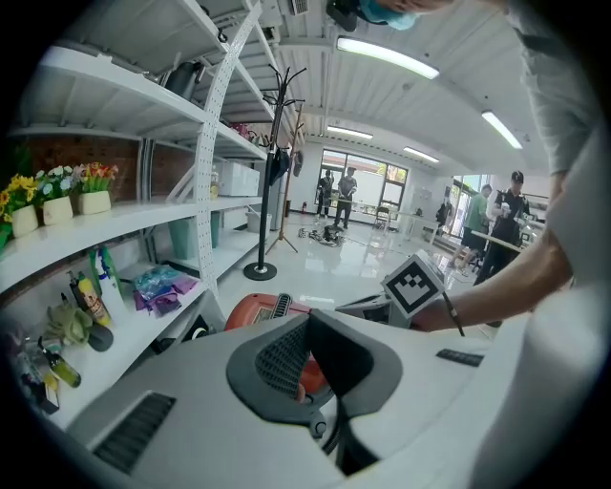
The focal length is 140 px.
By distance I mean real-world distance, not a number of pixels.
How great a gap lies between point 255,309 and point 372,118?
418.7 cm

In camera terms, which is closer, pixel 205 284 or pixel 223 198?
pixel 205 284

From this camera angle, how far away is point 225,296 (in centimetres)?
85.7

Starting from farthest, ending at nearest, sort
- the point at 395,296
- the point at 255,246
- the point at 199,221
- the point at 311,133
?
the point at 311,133 → the point at 255,246 → the point at 199,221 → the point at 395,296

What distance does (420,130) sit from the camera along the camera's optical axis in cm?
235.9

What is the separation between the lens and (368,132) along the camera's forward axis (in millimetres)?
3191

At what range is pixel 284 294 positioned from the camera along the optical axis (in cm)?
32.4

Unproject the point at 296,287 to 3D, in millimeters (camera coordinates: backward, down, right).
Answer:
(-1095, 350, -84)

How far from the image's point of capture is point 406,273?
16.7 centimetres

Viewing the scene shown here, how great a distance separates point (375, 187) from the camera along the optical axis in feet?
15.148

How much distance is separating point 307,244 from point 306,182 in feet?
10.915

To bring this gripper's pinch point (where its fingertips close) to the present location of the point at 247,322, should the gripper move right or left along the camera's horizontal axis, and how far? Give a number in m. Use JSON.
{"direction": "left", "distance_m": 0.132}

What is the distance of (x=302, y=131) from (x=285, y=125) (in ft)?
3.195

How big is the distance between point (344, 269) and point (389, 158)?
5039mm

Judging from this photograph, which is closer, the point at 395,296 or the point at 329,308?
the point at 395,296

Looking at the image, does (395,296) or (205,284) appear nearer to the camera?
(395,296)

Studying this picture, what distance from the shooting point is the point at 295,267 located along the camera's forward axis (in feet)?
4.599

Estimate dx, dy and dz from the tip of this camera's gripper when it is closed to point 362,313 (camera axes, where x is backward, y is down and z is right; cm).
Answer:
(-10.5, 6.3, 8.3)

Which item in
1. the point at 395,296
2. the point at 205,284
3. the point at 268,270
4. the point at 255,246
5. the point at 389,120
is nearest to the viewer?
the point at 395,296

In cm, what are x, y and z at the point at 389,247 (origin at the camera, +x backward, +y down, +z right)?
(-265.7, 8.7, 166.9)

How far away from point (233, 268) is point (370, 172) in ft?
17.045

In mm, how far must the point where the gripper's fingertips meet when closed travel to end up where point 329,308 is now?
917

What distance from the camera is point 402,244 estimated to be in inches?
121.78

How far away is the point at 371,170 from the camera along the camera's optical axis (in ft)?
14.799

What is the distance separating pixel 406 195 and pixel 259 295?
239.28 inches

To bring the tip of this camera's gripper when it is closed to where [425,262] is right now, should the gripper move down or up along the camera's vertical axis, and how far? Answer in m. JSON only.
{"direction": "up", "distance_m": 0.028}

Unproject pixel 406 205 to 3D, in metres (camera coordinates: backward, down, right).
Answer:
(-4.703, -1.428, 3.739)
